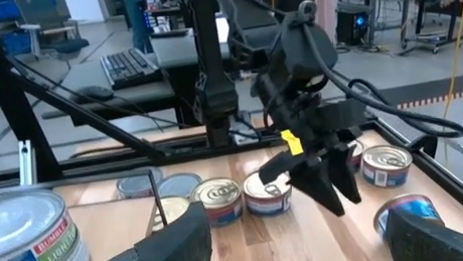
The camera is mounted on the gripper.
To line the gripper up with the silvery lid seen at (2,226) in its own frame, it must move 73 mm down.
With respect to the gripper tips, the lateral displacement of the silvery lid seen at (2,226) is 213 mm to the left.
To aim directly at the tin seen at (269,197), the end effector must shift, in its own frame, down.
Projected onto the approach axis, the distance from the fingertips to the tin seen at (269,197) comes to 382 mm.
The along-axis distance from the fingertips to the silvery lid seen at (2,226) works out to 113 mm.
